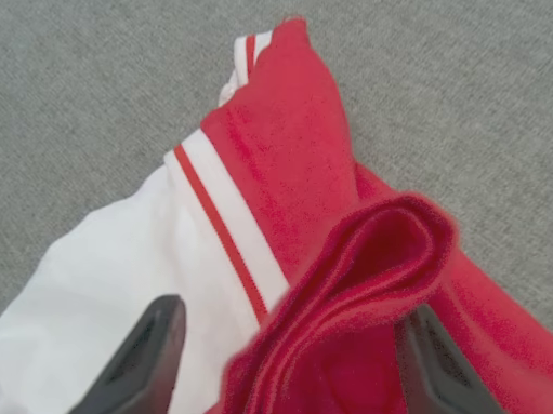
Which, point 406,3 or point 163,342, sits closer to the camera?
point 163,342

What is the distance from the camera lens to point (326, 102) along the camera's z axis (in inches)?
6.28

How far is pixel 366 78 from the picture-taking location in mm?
191

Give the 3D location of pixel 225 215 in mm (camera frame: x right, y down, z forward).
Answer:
(-15, 3, 158)

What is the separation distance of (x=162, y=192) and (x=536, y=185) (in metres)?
0.11

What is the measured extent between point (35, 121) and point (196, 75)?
0.08 metres

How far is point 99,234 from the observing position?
163 mm

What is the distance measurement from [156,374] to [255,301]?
0.194ft

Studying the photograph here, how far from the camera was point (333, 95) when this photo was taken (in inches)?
6.32

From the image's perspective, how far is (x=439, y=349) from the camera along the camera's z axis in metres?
0.09

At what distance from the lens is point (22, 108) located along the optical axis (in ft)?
0.79

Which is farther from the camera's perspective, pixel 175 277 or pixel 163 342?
pixel 175 277

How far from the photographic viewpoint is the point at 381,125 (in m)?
0.18

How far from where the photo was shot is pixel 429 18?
195 mm

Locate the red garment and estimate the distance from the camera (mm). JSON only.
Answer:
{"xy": [314, 145], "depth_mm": 155}

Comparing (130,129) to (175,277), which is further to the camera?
(130,129)

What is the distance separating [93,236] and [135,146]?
0.188 ft

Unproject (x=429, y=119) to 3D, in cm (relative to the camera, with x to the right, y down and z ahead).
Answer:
(4.9, -2.8, 17.7)
